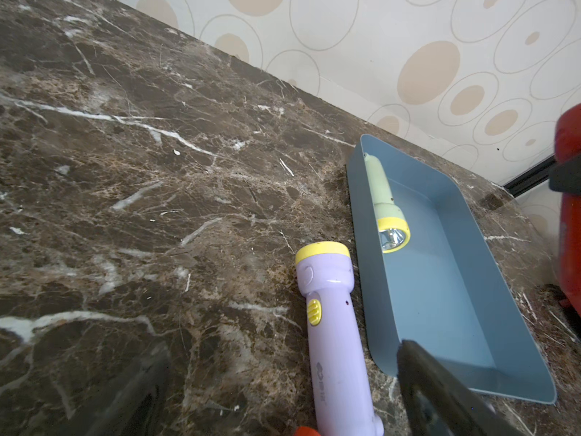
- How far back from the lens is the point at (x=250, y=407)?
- 15.1 cm
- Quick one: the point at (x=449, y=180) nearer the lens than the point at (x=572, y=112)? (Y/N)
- N
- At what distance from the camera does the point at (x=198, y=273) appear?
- 17.8 cm
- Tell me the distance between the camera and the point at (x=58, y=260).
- 14.4 cm
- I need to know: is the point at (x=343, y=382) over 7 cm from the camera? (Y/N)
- Y
